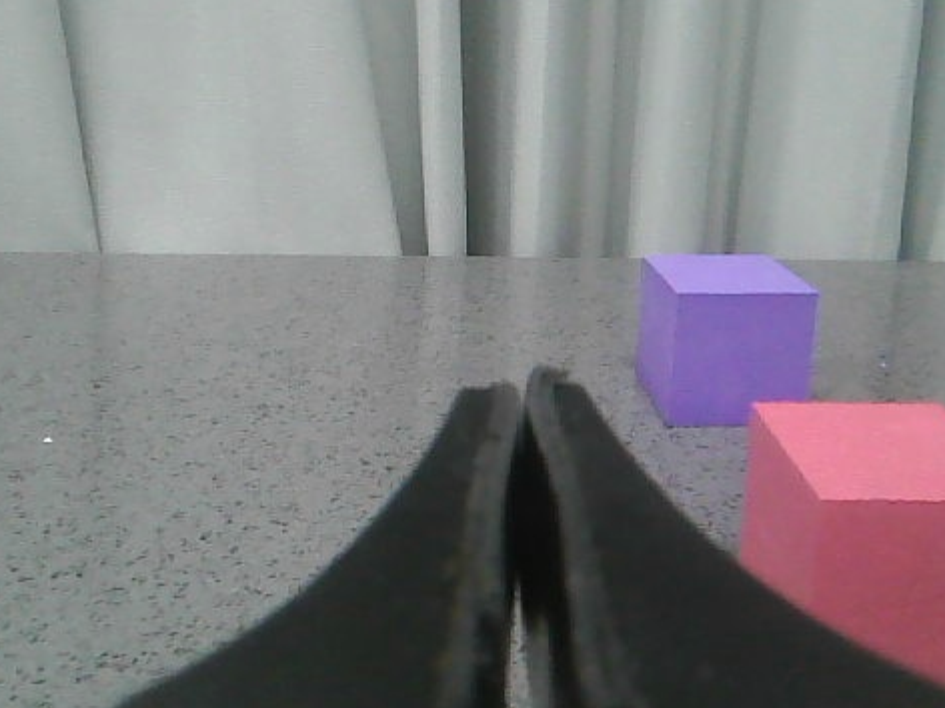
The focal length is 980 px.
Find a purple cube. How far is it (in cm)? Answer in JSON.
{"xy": [727, 321], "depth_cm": 40.8}
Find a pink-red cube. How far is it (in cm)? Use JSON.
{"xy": [887, 521], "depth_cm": 24.4}
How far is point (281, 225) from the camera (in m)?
0.666
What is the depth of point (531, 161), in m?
0.672
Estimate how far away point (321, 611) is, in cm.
6.9
